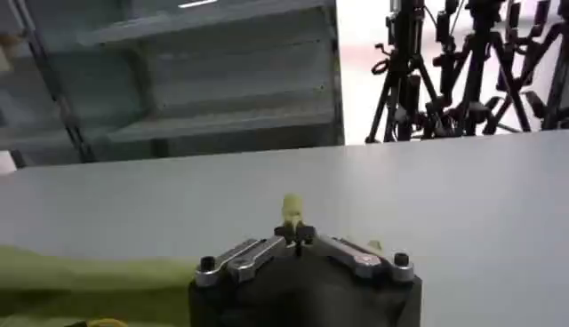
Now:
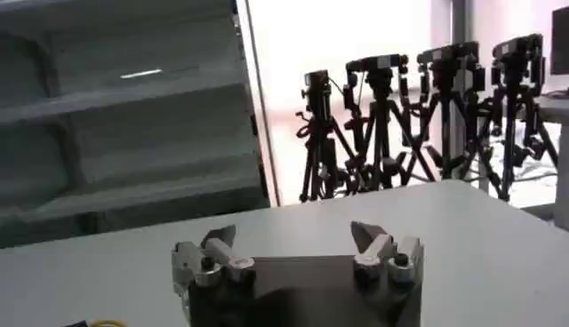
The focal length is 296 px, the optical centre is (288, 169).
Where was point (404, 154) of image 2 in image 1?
[497, 99]
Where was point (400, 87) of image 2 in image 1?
[509, 15]
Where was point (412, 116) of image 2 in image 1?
[517, 54]
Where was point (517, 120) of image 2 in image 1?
out of view
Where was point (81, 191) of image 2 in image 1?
[154, 117]
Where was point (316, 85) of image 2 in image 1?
[408, 10]
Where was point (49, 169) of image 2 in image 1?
[126, 94]
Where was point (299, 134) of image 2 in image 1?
[374, 71]
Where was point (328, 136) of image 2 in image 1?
[413, 72]
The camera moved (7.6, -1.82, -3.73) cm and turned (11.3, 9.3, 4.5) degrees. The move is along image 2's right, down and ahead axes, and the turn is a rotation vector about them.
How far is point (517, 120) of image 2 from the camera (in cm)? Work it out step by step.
Match in image 1: out of view, so can't triangulate
Estimated depth ≈ 119.5 cm
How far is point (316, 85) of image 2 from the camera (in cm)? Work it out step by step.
Match in image 1: (408, 10)
Lens distortion: small
With the camera's turn undone = (408, 10) rotated by (-11.3, -9.3, -4.5) degrees = (339, 78)
Parallax in x = 339 - 316 = 23 px
Pixels from centre = 339 - 288 = 51 px
Depth = (focal length * move right - pixels from centre * move ahead) / parallax = (296 * 7.6 - 51 * (-3.73)) / 23 = (2249.6 - (-190.23)) / 23 = 2439.83 / 23 = 106.1 cm
